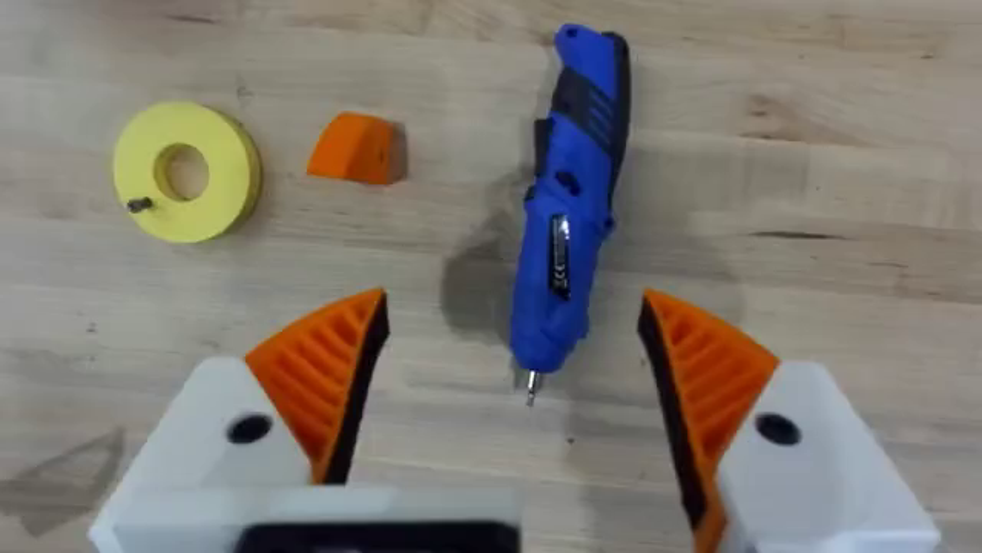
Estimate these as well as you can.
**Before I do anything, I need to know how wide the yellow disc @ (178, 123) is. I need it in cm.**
9.2 cm or so.

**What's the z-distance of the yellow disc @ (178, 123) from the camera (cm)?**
It's roughly 35.3 cm from the lens.

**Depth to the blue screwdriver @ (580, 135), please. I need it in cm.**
About 32.3 cm from the camera.

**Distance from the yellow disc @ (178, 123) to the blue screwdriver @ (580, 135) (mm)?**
Around 251 mm.

